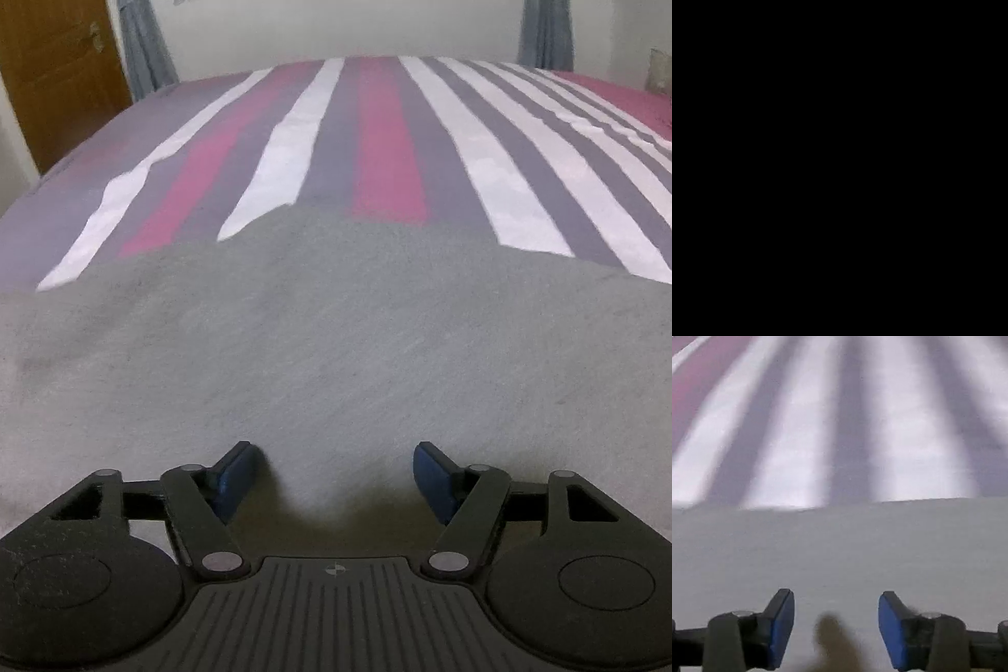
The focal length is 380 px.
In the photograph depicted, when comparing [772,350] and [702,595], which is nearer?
[702,595]

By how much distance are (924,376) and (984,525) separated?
0.735 feet

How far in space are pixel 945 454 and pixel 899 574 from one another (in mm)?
114

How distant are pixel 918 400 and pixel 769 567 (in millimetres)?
218

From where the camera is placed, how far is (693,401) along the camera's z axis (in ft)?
1.545

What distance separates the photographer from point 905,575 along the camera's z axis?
0.211m

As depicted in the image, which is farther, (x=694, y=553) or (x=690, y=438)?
(x=690, y=438)

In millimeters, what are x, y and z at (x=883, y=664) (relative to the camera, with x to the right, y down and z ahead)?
(22, 80, 175)

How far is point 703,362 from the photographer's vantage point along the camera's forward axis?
60.9 cm

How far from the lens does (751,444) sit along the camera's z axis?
0.356 metres

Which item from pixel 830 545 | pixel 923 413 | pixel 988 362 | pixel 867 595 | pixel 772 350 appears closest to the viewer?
pixel 867 595

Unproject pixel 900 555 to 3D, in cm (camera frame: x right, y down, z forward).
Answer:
(3.6, 3.1, 22.2)

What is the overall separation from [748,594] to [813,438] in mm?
169

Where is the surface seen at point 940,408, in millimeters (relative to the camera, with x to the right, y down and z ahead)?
(92, -89, 331)

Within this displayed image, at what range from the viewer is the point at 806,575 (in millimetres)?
223

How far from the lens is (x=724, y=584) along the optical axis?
8.97 inches

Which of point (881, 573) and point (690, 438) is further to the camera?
point (690, 438)

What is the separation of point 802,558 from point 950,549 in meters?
0.092

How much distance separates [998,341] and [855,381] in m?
0.208

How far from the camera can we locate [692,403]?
0.468 m

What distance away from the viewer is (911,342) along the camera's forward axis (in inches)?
18.39

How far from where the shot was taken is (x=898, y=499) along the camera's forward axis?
10.11 inches

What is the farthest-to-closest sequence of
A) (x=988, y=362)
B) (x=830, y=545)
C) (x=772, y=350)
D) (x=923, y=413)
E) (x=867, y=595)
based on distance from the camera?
(x=772, y=350) → (x=988, y=362) → (x=923, y=413) → (x=830, y=545) → (x=867, y=595)
